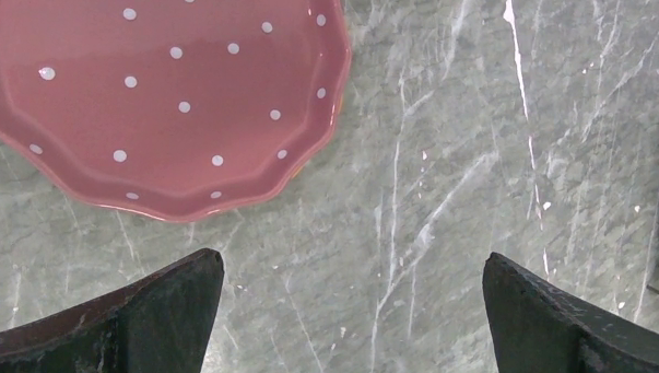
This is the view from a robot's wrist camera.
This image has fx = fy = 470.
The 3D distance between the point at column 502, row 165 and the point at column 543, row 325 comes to 12 inches.
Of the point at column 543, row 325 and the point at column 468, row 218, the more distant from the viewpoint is the point at column 468, row 218.
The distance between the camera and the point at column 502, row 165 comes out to 15 inches.
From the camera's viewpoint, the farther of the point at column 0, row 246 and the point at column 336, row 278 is the point at column 336, row 278.
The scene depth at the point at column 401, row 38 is 14 inches.
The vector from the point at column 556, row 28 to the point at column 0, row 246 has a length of 17 inches.
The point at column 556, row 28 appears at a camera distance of 15 inches.
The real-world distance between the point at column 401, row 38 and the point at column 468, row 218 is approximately 6 inches.
